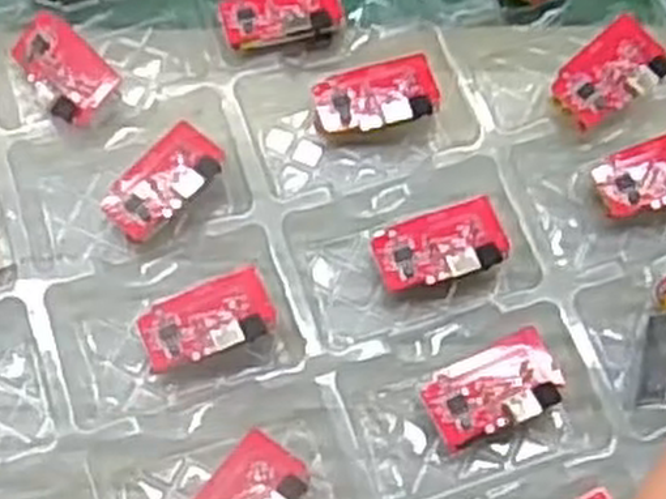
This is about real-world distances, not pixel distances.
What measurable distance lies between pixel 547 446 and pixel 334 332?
6.4cm

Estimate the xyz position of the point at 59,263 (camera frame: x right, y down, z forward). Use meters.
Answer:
(-0.078, 0.004, 0.295)

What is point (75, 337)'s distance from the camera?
285mm

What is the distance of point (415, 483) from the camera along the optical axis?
271 millimetres

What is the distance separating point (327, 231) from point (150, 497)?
0.292ft

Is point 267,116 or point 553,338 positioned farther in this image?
point 267,116

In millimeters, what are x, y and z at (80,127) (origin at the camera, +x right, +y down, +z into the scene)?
(-75, -36, 307)

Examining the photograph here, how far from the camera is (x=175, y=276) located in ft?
0.955

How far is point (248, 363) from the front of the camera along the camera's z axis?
285 mm

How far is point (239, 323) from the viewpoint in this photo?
27.6 cm

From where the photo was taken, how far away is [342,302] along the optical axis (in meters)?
0.291

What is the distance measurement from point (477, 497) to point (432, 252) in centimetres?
6.7

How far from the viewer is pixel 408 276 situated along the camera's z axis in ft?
0.937

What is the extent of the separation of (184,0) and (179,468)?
14.7 centimetres

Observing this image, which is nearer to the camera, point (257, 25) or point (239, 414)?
point (239, 414)

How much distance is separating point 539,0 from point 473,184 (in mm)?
66

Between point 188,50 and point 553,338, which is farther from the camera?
point 188,50

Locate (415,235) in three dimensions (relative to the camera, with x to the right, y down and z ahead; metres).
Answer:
(0.023, -0.004, 0.290)

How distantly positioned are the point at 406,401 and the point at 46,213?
4.56 inches

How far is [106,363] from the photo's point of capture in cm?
28.2

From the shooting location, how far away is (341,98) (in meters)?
0.306
